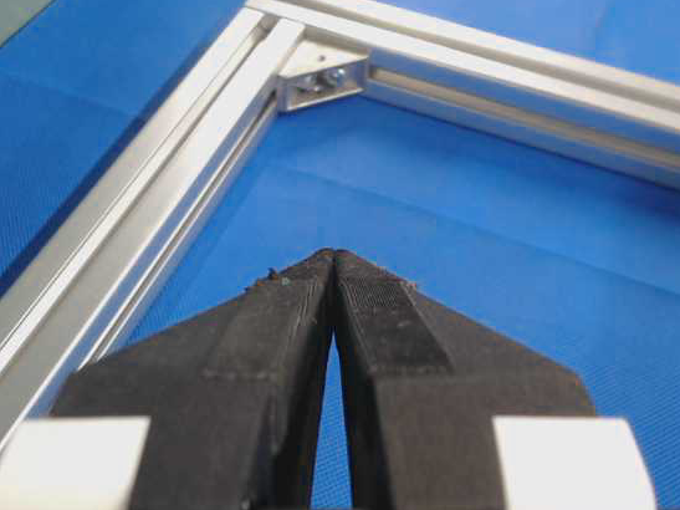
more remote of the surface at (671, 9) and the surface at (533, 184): the surface at (671, 9)
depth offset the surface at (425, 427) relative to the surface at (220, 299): -20.1 cm
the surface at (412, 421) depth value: 7.1 cm
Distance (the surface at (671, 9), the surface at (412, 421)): 40.8 cm
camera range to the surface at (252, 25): 32.7 cm
